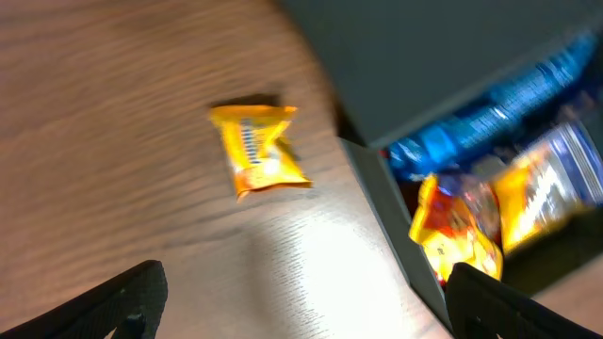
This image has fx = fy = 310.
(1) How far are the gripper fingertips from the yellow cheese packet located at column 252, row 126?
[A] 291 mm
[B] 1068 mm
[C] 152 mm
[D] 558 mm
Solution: [C]
